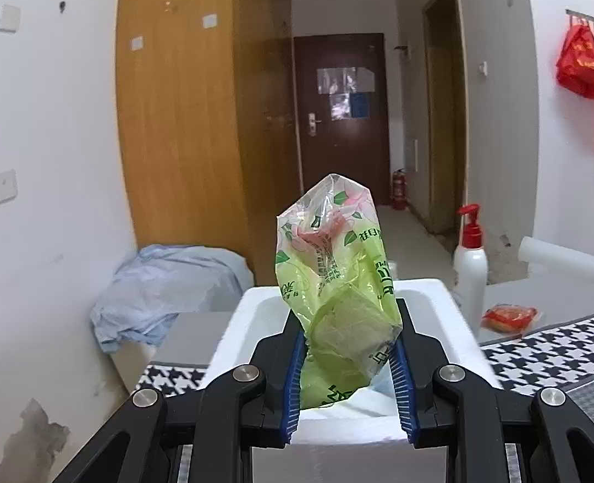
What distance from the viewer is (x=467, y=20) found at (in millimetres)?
1535

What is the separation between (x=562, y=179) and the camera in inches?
44.89

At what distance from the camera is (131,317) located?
1.092 m

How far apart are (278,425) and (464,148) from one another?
2261 mm

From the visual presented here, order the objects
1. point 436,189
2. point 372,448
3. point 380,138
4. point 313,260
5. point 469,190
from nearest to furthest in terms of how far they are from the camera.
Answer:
point 313,260
point 372,448
point 469,190
point 436,189
point 380,138

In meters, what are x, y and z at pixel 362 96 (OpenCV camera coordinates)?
(0.703, -1.632, 3.517)

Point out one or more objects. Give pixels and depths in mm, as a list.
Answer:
- white foam box [461, 328]: 216 mm
- green plastic bag [337, 279]: 106 mm
- wooden wardrobe [191, 86]: 1275 mm

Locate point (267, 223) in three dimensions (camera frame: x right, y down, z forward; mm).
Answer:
(-168, -98, 1886)

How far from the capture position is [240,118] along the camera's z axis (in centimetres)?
136.7

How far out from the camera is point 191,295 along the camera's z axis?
1.170 metres

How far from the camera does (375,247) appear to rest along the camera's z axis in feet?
0.370

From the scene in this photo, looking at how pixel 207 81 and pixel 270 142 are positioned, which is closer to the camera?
pixel 207 81

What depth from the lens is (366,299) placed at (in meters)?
0.096

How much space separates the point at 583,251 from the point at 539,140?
0.653 metres

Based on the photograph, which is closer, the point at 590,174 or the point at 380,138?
the point at 590,174

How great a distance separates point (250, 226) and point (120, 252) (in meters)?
0.626

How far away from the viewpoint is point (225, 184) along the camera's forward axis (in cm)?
141.2

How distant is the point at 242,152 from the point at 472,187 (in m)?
1.412
